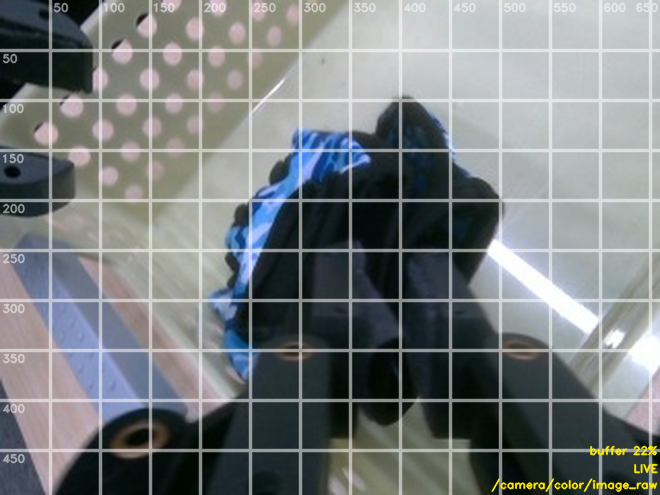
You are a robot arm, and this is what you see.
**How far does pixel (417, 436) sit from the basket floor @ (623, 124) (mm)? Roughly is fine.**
Roughly 136 mm

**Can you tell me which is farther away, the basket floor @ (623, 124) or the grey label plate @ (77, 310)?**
The basket floor

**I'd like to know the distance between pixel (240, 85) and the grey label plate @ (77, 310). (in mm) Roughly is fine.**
Roughly 150 mm

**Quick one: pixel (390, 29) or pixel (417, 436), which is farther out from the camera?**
Pixel (390, 29)

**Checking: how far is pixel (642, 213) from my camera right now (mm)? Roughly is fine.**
Roughly 150 mm

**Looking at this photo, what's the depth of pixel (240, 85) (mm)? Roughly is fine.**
Roughly 228 mm

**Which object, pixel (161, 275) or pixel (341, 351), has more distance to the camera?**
Pixel (161, 275)

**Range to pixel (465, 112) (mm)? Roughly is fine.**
Roughly 191 mm

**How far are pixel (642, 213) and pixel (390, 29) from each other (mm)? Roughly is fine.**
Roughly 144 mm

